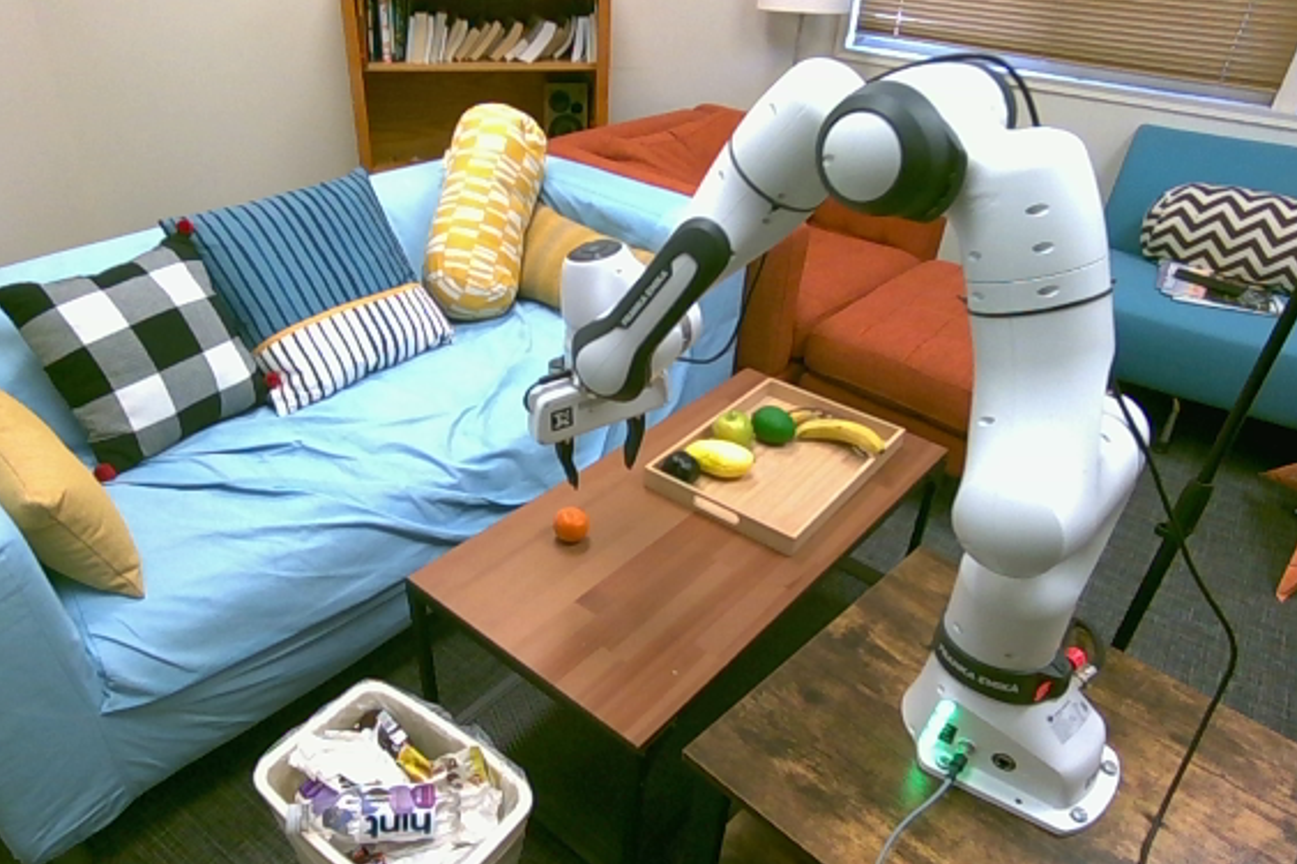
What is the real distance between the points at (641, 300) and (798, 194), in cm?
18.8
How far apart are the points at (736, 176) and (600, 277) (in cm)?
24.3
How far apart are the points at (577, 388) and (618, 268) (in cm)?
17.7
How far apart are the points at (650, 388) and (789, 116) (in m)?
0.48
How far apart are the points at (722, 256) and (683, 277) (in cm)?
4.5
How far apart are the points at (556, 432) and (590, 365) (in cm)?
20.2
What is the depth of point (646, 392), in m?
1.23
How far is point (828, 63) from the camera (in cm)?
79.4
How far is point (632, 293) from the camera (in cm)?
95.0
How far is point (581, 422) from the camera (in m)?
1.21
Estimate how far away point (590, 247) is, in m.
1.09
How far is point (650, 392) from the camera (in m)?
1.23
